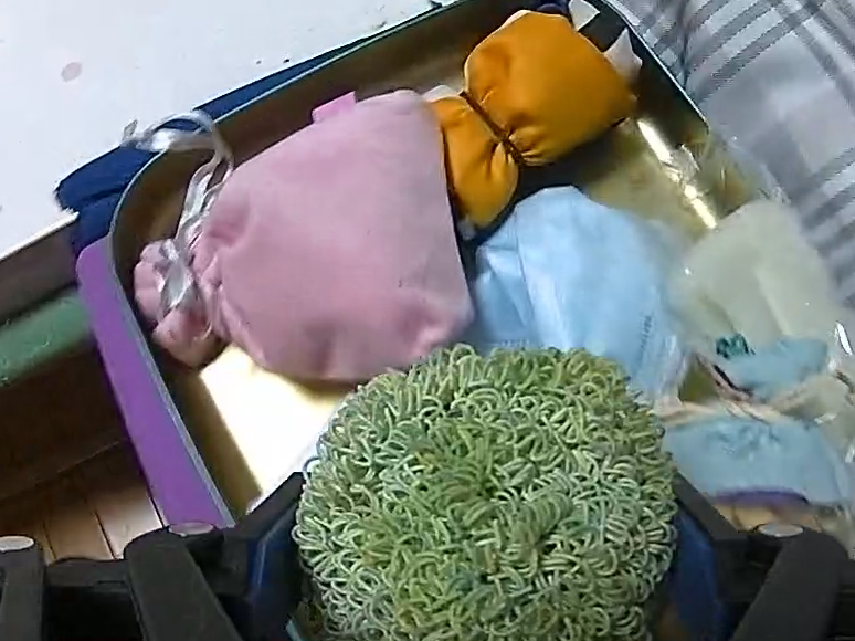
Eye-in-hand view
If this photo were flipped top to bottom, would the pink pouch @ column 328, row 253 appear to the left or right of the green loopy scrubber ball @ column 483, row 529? left
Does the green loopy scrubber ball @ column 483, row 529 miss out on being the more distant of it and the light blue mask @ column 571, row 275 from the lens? yes
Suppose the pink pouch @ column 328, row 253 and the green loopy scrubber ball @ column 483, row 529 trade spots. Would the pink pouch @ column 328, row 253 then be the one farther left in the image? no
